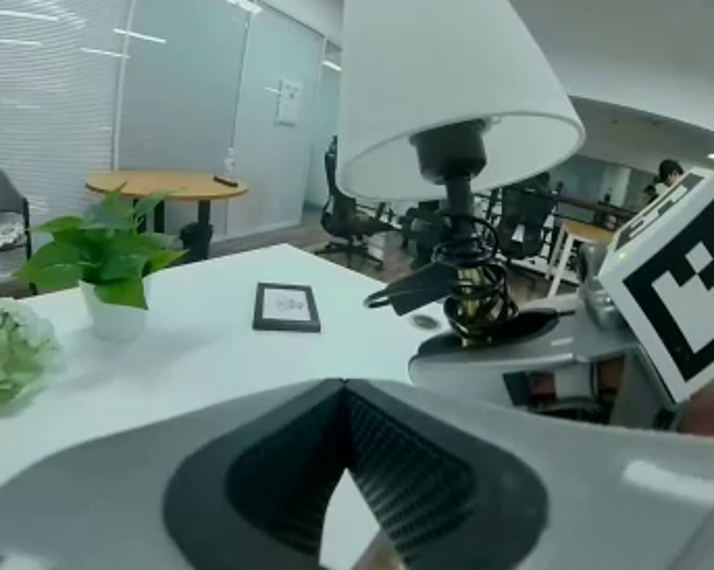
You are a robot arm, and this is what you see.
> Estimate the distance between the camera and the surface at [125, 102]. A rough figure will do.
5 feet.
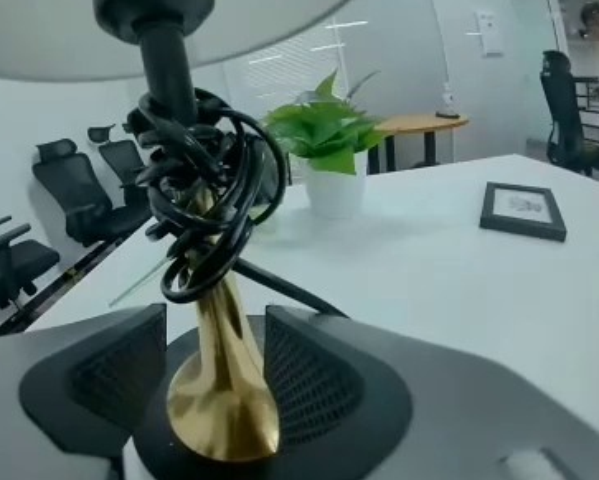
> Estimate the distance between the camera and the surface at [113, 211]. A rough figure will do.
5 feet.
